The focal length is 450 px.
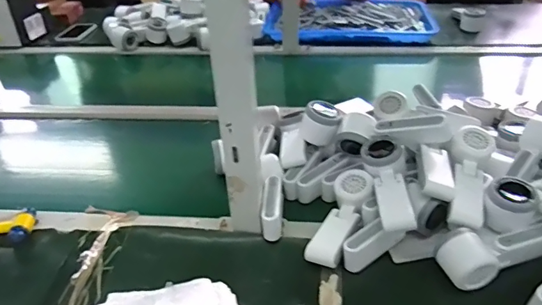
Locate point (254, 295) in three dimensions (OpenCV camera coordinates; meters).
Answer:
(-0.020, 0.173, 0.546)

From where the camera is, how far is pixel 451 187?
588 millimetres

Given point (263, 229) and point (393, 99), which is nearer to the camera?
point (263, 229)

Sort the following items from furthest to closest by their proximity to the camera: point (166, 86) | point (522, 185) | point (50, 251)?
point (166, 86) > point (50, 251) > point (522, 185)

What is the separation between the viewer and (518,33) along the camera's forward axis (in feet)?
4.355

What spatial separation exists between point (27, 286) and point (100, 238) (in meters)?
0.105

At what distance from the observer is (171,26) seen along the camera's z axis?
1.246m

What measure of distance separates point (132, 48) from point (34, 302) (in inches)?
33.40

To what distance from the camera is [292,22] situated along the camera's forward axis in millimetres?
1158

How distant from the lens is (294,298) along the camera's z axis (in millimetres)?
543

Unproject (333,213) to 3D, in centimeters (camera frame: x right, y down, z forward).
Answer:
(8.8, 8.5, 63.4)

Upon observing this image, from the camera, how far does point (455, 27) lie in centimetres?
130.4

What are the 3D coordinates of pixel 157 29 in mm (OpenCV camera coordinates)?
(-314, -342, 1245)

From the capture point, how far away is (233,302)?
50.6 centimetres

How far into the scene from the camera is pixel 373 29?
121.4cm

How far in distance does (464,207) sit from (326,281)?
0.199 m

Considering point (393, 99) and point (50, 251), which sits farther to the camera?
point (393, 99)

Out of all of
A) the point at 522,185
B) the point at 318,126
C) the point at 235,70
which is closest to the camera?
the point at 235,70

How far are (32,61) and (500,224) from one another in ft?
4.354

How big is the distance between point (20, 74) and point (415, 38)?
3.814 ft

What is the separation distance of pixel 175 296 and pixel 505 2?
148.5cm

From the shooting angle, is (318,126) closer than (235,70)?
No

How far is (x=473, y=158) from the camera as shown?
0.633m
